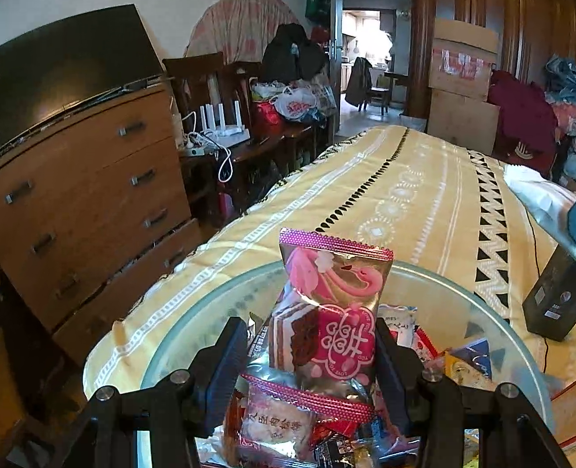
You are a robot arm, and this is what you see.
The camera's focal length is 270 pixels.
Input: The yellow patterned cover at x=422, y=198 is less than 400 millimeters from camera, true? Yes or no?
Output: No.
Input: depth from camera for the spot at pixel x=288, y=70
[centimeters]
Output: 163.8 centimeters from the camera.
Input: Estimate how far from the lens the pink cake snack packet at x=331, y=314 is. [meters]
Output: The pink cake snack packet at x=331, y=314 sits about 0.098 meters away.
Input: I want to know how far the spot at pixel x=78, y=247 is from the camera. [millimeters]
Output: I'd estimate 704 millimeters.
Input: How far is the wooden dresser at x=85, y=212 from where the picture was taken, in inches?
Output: Close to 27.6 inches.
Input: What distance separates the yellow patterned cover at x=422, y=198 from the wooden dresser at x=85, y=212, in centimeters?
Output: 99.4 centimeters or so.
